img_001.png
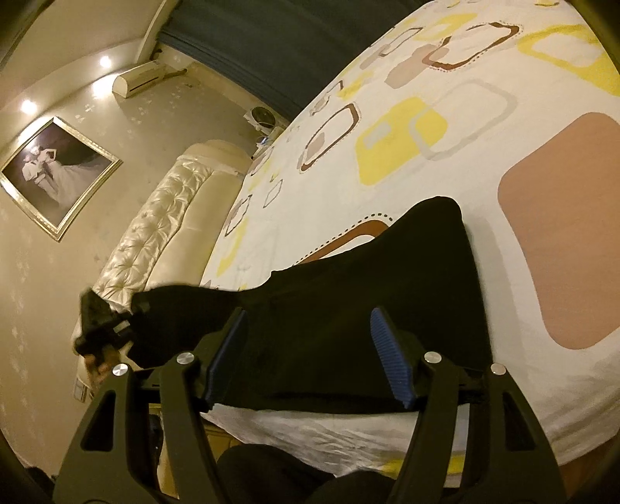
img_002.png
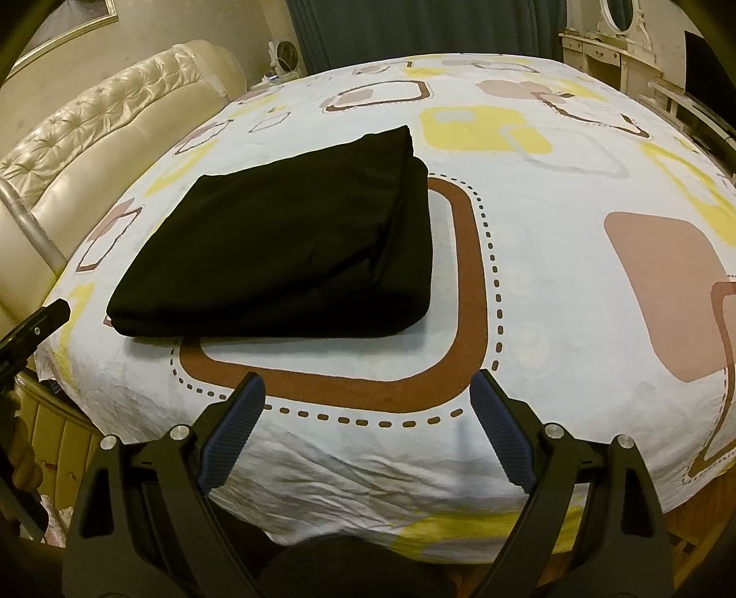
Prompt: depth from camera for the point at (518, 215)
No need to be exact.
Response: 0.2m

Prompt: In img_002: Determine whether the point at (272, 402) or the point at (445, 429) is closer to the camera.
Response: the point at (445, 429)

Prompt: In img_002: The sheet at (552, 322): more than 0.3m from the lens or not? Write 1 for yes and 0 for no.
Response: 0

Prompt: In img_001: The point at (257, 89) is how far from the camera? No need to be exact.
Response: 2.5m

